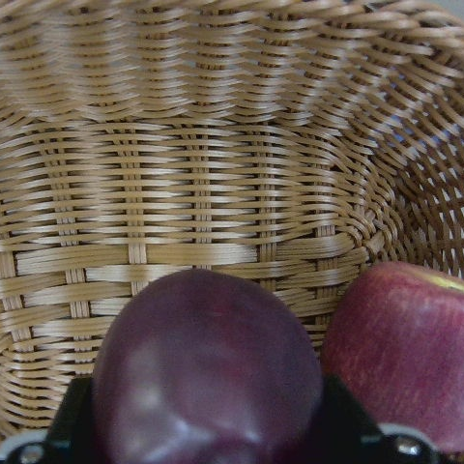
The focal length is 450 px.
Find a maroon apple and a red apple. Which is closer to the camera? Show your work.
Maroon apple: at (209, 374), depth ≈ 11.9 cm
Red apple: at (400, 343), depth ≈ 18.1 cm
Comparison: 11.9 < 18.1
Closer: maroon apple
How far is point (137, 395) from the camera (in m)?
0.117
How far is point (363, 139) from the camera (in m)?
0.237
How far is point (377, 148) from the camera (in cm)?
23.9
